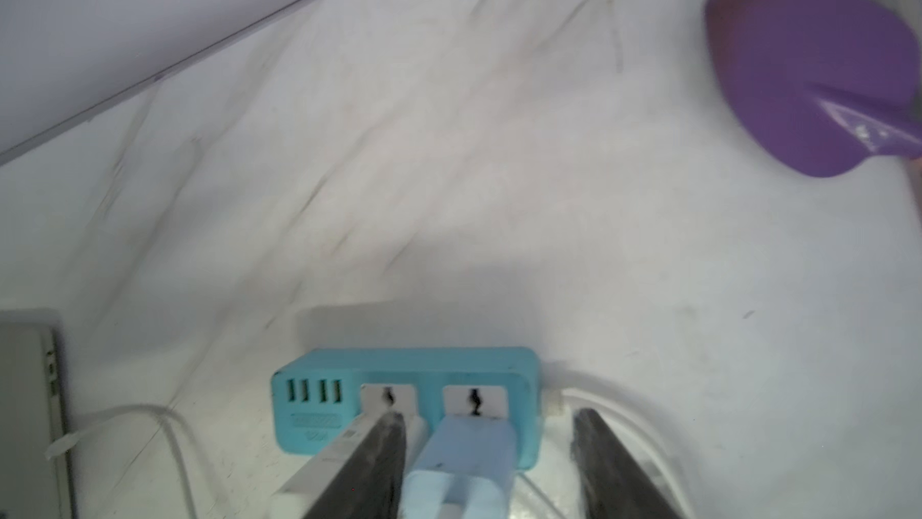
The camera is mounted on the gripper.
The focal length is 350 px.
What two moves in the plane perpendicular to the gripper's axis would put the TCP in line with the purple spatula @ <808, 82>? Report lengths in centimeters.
It's 14.1 cm right and 7.6 cm up in the gripper's frame.
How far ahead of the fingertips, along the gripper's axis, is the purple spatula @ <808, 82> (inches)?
About 4.0 in.
